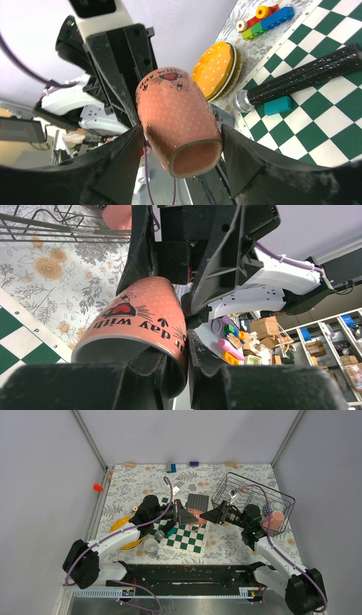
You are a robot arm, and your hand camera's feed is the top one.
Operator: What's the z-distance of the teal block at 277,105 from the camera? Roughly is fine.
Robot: Roughly 0.35 m
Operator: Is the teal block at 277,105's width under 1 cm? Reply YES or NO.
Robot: NO
